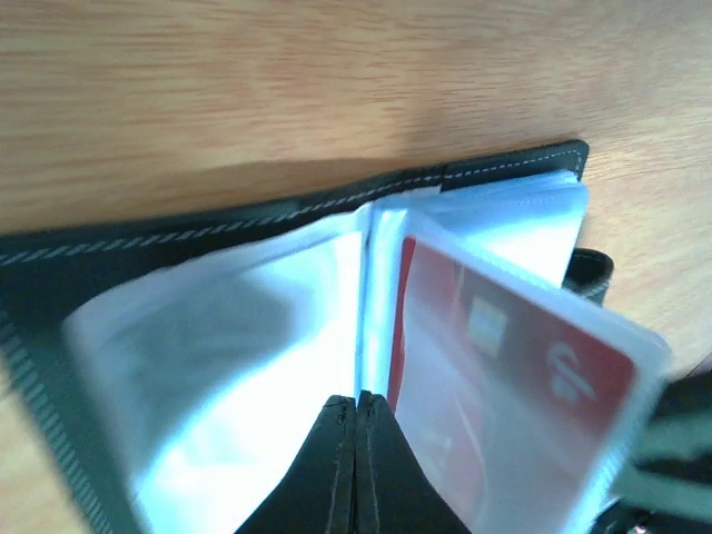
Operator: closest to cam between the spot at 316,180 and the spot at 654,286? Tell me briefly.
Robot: Going with the spot at 316,180.
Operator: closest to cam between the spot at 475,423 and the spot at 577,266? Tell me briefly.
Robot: Going with the spot at 475,423.
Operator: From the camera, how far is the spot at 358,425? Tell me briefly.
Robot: Close to 78 millimeters.
